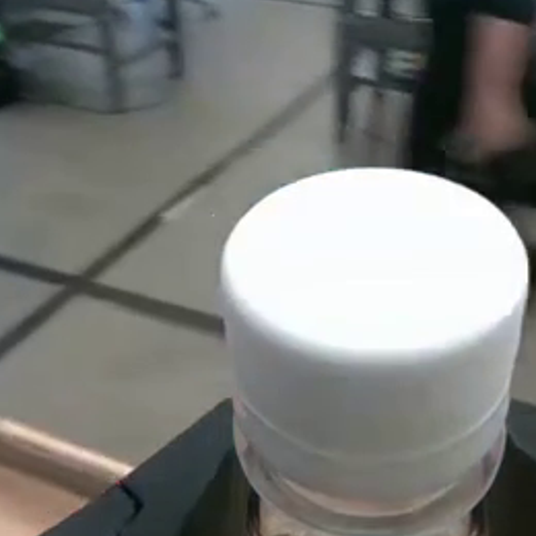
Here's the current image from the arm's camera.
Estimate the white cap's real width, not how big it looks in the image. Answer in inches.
1 inch

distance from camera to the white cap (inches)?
3 inches

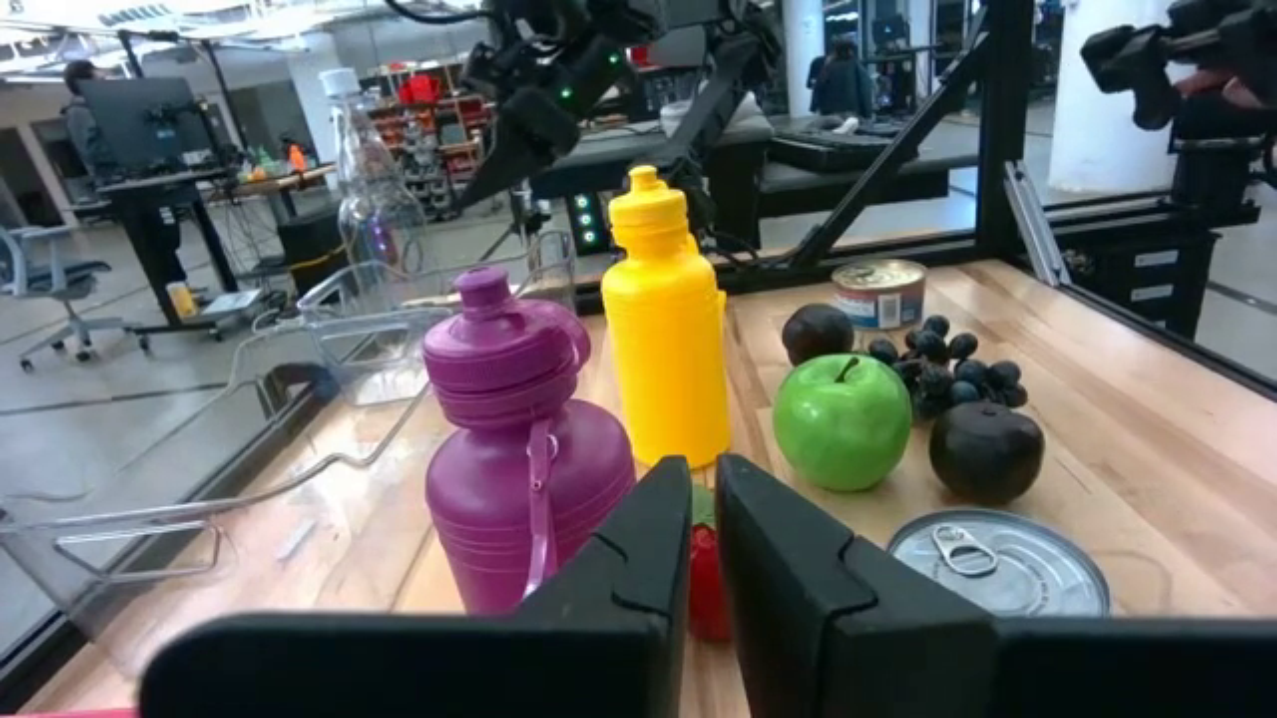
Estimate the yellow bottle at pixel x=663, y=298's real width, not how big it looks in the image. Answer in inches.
3 inches

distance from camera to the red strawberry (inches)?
11 inches

